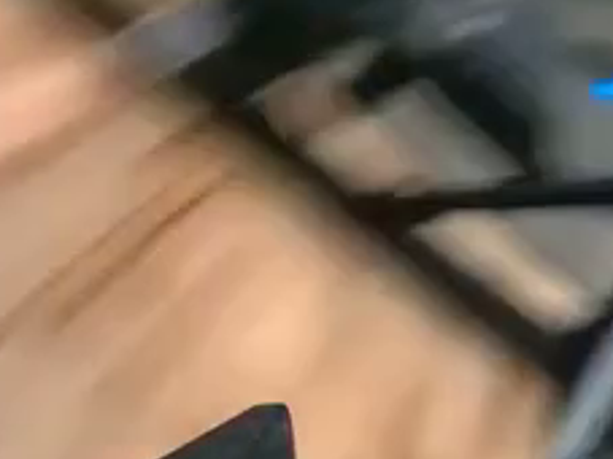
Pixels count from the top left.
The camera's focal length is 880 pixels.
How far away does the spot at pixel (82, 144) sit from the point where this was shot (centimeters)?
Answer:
Somewhere near 61.9 cm.
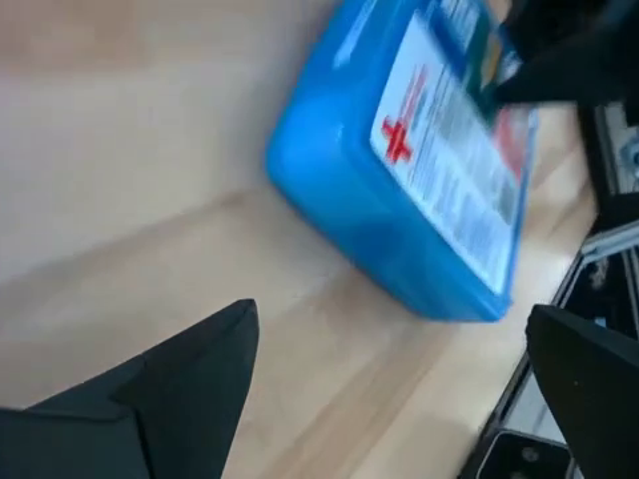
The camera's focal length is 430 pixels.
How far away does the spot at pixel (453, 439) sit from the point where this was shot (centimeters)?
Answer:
Somewhere near 24.5 cm.
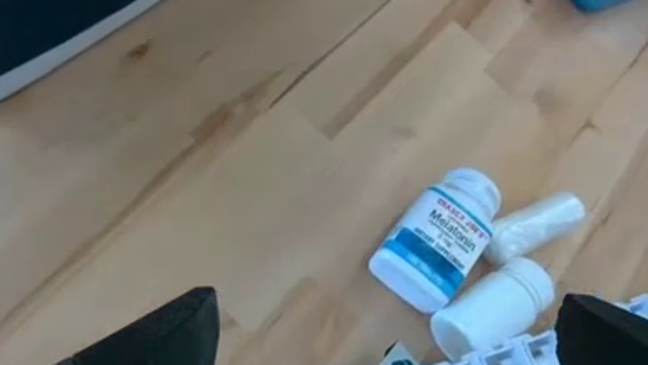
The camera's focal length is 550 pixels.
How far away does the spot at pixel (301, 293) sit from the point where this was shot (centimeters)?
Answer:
Somewhere near 32.3 cm.
